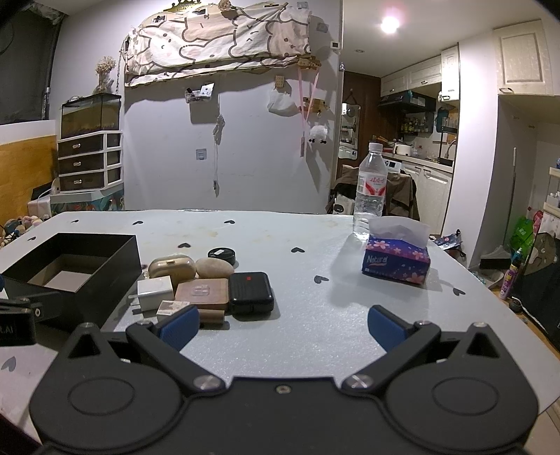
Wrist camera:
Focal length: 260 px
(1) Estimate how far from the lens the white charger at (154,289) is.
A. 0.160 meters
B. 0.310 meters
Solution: B
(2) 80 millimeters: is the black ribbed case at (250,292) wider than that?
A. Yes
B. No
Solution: B
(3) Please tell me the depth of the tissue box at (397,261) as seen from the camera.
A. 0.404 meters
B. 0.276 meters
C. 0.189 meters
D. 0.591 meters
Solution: A
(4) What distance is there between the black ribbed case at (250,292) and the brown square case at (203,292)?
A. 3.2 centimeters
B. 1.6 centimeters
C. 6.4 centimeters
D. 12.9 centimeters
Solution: C
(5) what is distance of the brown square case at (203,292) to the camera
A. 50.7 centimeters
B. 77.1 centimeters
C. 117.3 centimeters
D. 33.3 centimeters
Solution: D
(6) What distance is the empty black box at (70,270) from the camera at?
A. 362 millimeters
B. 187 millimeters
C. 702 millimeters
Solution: A
